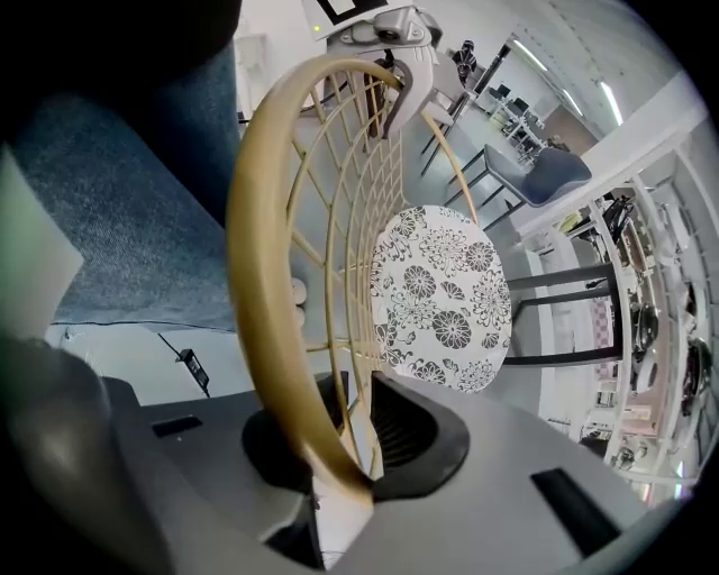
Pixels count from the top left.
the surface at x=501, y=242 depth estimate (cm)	109.8
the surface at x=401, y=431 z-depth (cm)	6.8
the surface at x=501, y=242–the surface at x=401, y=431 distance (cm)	158.5
